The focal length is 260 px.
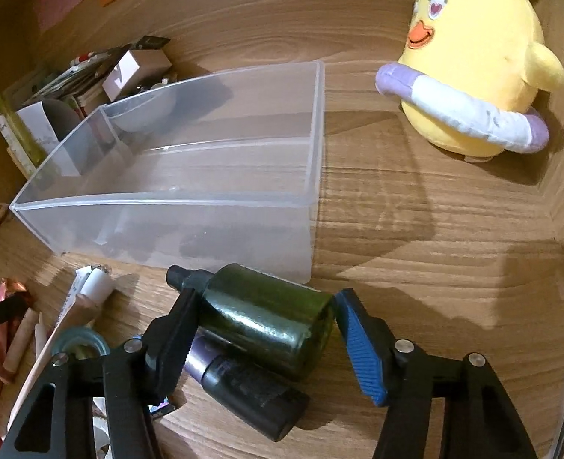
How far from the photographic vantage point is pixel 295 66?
18.6 centimetres

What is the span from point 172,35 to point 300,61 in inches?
7.04

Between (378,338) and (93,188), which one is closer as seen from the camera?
(378,338)

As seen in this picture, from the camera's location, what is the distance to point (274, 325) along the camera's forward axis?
97 millimetres

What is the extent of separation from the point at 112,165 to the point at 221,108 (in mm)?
151

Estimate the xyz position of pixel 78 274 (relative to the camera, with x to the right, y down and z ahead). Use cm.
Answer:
(-16.6, 3.7, 16.8)

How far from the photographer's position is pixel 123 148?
0.897 feet

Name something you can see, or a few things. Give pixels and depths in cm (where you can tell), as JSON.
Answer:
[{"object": "dark green bottle", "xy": [266, 320], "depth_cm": 10.0}, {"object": "yellow chick plush", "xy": [477, 63]}, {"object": "clear plastic bin", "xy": [186, 184]}, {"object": "black cap", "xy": [177, 277], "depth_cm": 13.4}]

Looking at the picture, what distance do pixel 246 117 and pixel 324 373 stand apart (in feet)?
0.713

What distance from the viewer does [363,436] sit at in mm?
92

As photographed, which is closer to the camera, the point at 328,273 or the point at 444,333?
the point at 444,333

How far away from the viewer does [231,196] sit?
96mm

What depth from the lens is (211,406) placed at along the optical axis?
4.36 inches

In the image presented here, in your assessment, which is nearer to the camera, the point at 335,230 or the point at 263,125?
the point at 335,230

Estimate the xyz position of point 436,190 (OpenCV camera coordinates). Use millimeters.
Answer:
(119, -30, 177)

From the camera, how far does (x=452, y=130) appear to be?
0.484ft

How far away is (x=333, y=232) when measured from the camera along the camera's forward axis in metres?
0.169

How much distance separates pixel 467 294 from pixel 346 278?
0.077m
